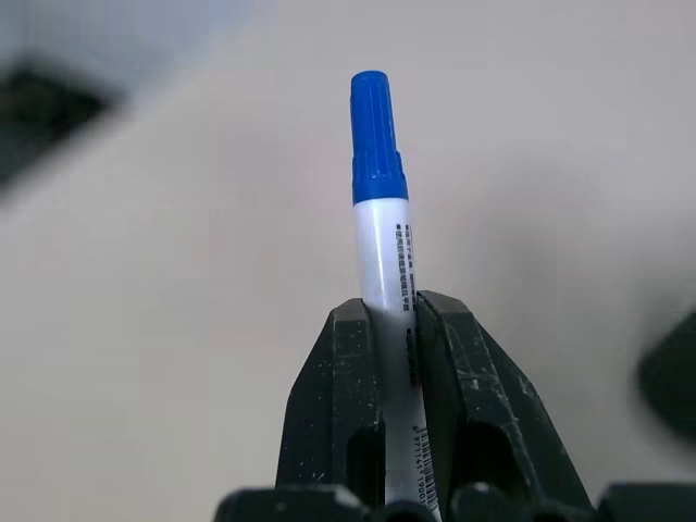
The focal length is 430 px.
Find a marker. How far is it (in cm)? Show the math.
Pixel: (381, 193)
Edge pixels: (363, 299), (416, 294)
Apparent size = sqrt((416 - 363)^2 + (299 - 294)^2) = 53 px
Physical size: about 1.2 cm
Depth = focal length * physical size / apparent size = 430 * 1.2 / 53 = 9.7 cm
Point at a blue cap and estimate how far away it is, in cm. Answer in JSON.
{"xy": [377, 171], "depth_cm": 9.8}
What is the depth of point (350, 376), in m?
0.068
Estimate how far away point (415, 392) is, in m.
0.092
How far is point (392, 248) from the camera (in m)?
0.095
